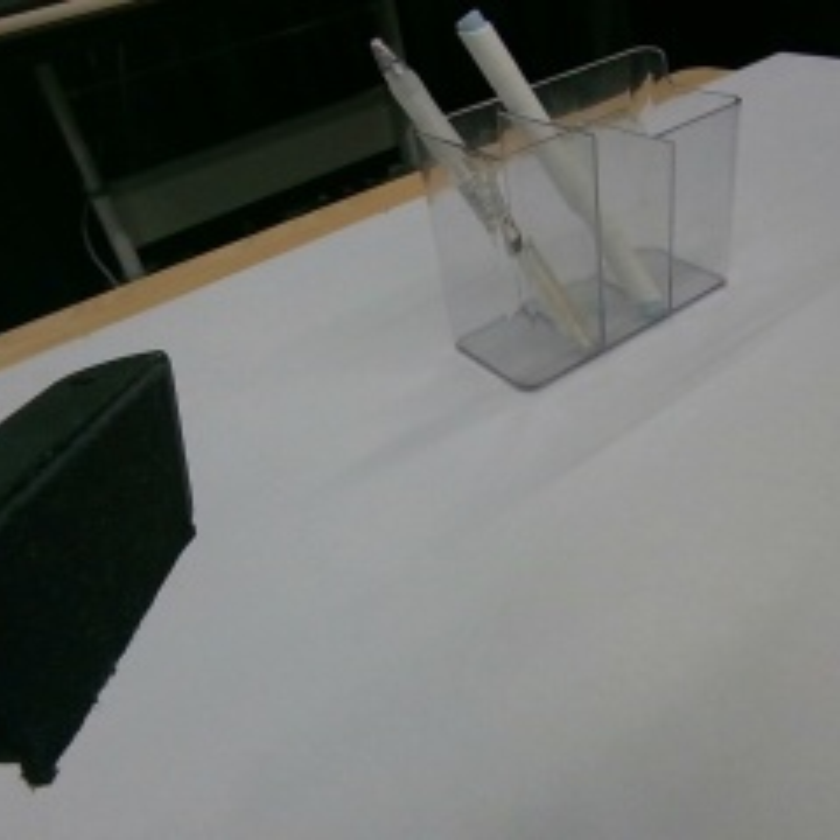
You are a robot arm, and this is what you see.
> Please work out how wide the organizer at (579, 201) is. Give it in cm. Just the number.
13.3
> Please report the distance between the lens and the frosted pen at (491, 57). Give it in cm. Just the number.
30.0
